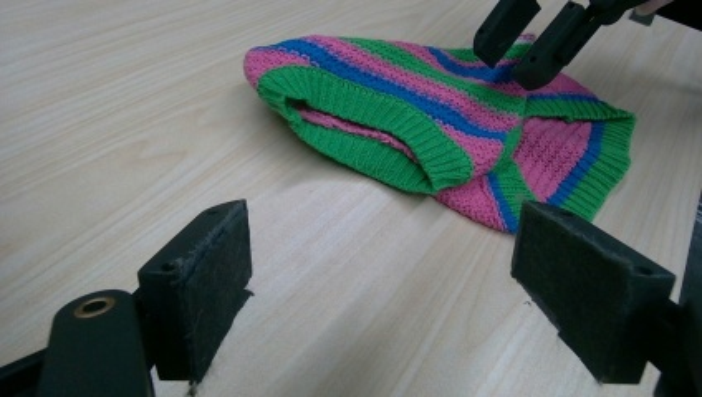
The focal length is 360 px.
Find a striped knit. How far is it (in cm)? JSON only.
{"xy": [423, 118], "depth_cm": 19.3}
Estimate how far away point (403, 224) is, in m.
0.18
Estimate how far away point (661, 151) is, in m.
0.24
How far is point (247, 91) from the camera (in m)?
0.23
